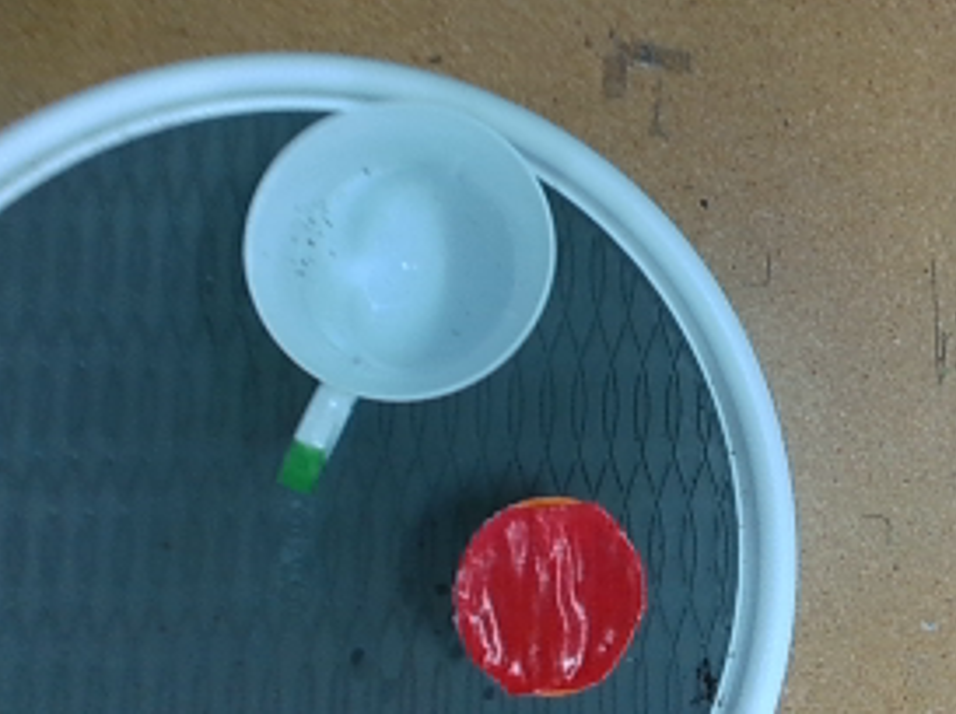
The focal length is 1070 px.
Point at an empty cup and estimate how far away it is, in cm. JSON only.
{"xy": [397, 250], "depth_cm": 32.4}
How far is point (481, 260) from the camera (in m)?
0.32
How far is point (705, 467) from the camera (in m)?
0.34
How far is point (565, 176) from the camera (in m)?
0.34
